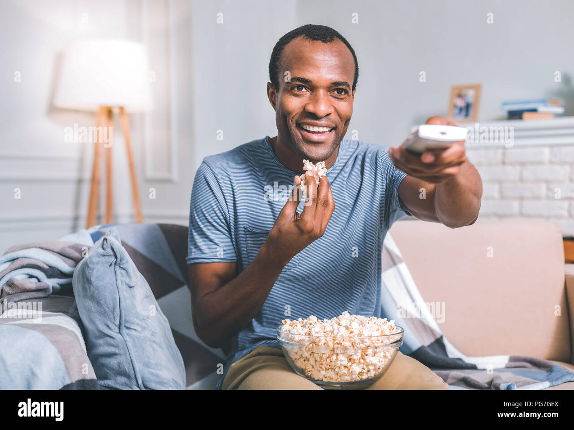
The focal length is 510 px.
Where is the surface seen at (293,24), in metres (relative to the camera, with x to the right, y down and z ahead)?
(0.04, -1.19, 3.16)

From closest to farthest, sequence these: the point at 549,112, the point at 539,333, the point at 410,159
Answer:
the point at 410,159 → the point at 539,333 → the point at 549,112

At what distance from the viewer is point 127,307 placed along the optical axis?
0.99 metres

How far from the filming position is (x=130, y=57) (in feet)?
7.87

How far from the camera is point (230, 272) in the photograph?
111cm

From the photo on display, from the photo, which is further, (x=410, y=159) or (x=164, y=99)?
(x=164, y=99)

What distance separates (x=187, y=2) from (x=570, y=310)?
2287 mm

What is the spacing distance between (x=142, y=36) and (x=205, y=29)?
35 centimetres

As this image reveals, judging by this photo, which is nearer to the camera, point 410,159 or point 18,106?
point 410,159

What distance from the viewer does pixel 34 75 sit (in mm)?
2471

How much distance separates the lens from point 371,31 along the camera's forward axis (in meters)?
2.92

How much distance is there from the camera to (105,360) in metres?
0.95

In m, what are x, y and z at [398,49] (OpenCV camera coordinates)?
(0.62, -0.93, 2.85)

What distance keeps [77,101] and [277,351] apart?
69.6 inches

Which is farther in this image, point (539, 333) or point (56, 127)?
point (56, 127)

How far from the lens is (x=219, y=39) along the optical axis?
2.84 metres

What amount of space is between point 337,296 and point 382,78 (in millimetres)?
2061

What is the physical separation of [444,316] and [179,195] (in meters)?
1.74

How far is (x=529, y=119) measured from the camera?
7.52 feet

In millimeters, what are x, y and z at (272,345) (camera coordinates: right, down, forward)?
(-30, 274, 1070)

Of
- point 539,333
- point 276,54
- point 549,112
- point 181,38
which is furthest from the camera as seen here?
point 181,38

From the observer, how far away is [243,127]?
9.91 feet
